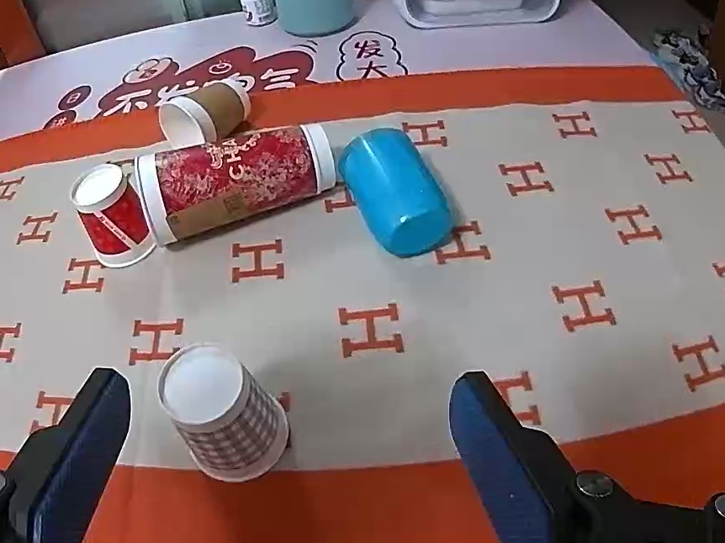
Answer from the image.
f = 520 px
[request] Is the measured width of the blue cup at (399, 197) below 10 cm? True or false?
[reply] true
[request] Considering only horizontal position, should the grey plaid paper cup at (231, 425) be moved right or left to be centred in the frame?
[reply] right
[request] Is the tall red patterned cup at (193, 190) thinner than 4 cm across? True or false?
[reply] false
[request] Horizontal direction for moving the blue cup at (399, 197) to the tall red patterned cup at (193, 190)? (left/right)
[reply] left
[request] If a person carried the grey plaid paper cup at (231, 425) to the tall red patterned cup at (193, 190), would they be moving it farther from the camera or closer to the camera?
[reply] farther
